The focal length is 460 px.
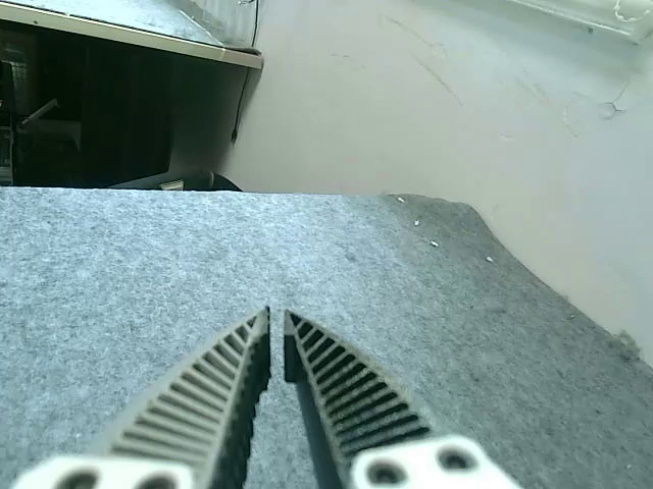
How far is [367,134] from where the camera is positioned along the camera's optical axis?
2.579 ft

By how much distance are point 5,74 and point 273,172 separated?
64.0 cm

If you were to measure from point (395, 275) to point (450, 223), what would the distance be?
133 millimetres

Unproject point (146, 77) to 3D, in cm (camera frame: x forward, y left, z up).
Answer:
(104.3, 40.3, 38.8)

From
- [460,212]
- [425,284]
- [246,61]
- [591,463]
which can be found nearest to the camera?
[591,463]

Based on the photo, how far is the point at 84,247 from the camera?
30.6 centimetres

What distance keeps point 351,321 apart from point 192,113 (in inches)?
39.60

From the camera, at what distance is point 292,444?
0.24 m

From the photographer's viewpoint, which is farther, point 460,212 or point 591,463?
point 460,212

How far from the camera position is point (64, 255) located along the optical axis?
29.6 centimetres

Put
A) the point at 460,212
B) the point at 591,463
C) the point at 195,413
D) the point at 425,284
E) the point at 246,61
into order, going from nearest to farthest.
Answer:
the point at 195,413 → the point at 591,463 → the point at 425,284 → the point at 460,212 → the point at 246,61

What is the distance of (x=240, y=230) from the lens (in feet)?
1.20

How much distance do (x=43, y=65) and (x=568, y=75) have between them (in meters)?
1.27

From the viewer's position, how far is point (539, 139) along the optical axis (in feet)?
1.85

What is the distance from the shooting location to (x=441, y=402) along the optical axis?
0.28m

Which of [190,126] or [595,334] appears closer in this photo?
[595,334]

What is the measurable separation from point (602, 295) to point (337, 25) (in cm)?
62.1

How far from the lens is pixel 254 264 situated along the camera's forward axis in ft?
1.11

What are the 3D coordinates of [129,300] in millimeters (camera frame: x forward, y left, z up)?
(281, 119, -31)

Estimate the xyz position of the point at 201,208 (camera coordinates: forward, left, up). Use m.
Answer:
(0.375, 0.101, 0.034)

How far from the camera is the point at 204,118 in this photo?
119.2cm

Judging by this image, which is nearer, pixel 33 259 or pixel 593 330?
pixel 33 259

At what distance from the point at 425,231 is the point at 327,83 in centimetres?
51.5
